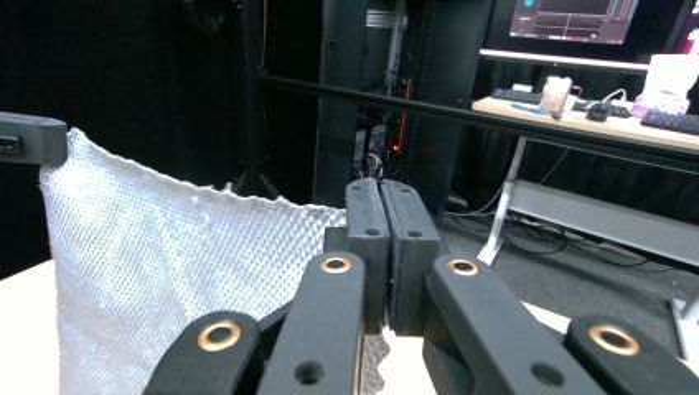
Operator: How far from the fabric at [155, 264] is the point at [436, 196]?
Robot: 1.61 m.
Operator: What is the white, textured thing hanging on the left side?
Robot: A piece of cloth
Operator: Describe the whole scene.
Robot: A dark gripper with brass-ringed joints is in the foreground, and a white textured cloth is stretched out beside it, with part of another dark gripper at the left edge. Behind them is a room with black curtains, dark equipment frames and cables. On the right, a desk holds a monitor, keyboards and a cup.
Operator: Depth estimate for the point at [117, 175], please.
Robot: 0.19 m.
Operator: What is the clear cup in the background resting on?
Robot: The cup is on the desk with the light wooden top.
Operator: What's the camera depth reading for the fabric at [155, 264]?
Robot: 0.18 m.
